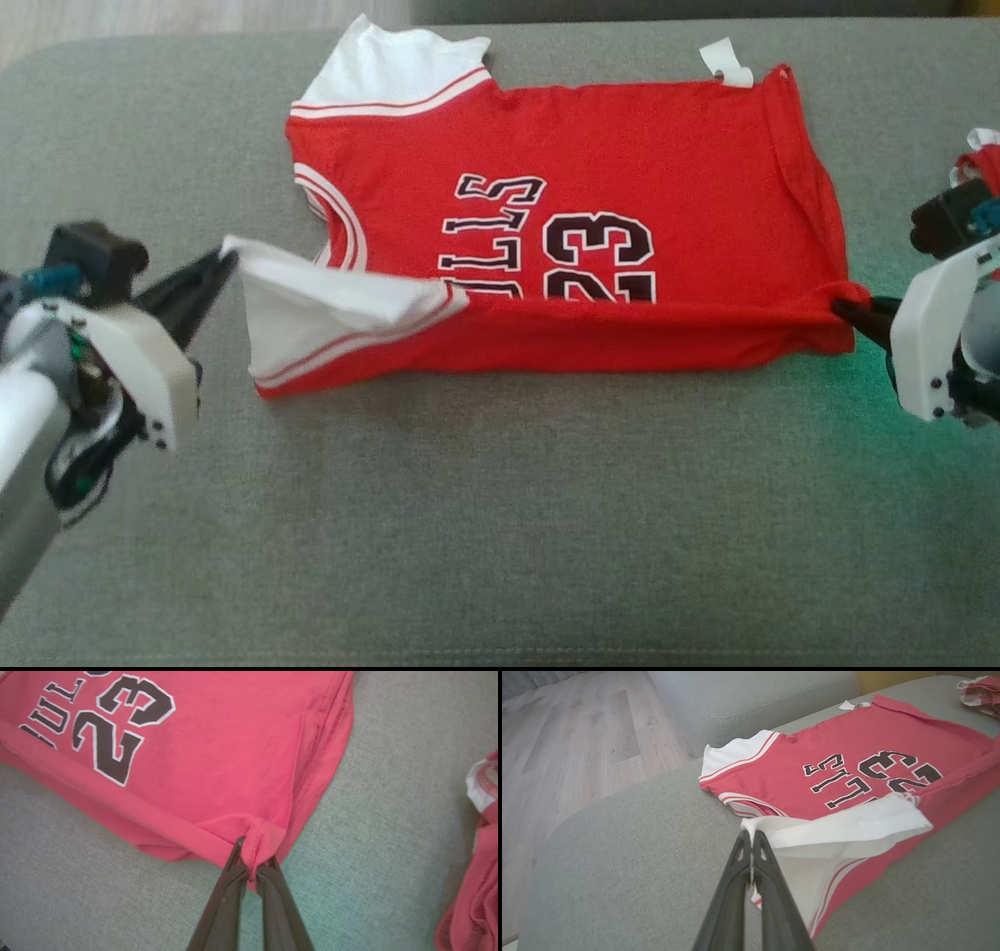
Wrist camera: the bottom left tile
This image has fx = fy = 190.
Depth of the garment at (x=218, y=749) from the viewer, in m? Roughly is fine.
0.15 meters
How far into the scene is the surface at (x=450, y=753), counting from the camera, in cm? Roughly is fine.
14 centimeters
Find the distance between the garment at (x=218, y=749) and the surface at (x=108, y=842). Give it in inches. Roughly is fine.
4 inches
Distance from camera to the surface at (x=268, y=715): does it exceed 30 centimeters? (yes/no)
no
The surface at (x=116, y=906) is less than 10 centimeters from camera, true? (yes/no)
no
